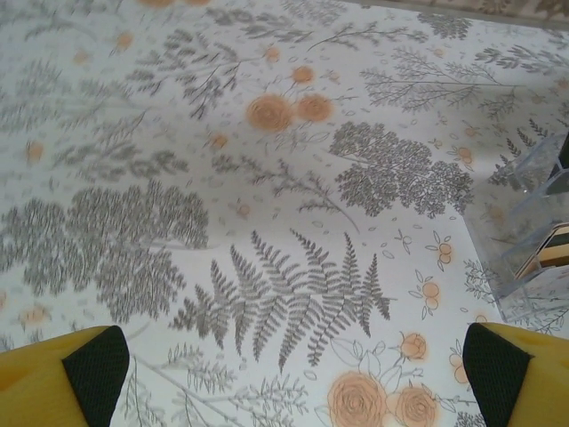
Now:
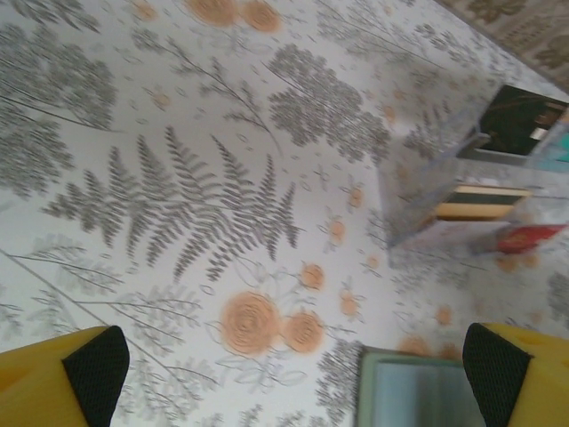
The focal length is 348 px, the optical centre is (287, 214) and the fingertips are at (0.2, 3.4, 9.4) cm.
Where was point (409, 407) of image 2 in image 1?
out of view
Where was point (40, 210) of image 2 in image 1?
[167, 326]
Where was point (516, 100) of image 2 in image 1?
out of view
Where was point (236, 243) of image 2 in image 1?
[329, 325]
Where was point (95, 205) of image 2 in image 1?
[206, 314]
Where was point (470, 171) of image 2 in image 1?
[566, 207]
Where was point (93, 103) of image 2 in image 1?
[192, 229]
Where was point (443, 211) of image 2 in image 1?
[546, 255]
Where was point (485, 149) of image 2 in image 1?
out of view
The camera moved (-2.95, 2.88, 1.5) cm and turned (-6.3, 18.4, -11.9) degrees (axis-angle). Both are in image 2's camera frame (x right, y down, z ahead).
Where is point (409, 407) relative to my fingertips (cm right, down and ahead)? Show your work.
In image 1: out of view, so can't triangulate
Depth by eye: about 26.2 cm
Right of the camera: about 9.3 cm
Down from the camera: about 14.8 cm
Offset = (right, down, depth) - fingertips = (9.3, 14.8, 26.2) - (0.2, 3.4, 9.4) = (9.1, 11.4, 16.8) cm
Between the fingers? no
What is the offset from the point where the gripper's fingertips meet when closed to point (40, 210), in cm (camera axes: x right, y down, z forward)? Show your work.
In image 1: (167, 326)
Lens distortion: small
With the camera's turn undone = (167, 326) rotated by (6.3, -18.4, 11.9) degrees = (5, 258)
Shift in y = 258 - 210 = 48 px
Pixels from centre = 258 - 214 = 44 px
Depth = (focal length * move down - pixels from centre * move ahead) / shift = (348 * 2.88 - 44 * 1.5) / 48 = (1002.24 - 66) / 48 = 936.24 / 48 = 19.5 cm
Right of the camera: about -14.1 cm
Down from the camera: about -0.2 cm
Offset = (right, down, depth) - fingertips = (-14.1, -0.2, 19.5) - (0.2, 3.4, 9.4) = (-14.3, -3.6, 10.1) cm
Between the fingers? no
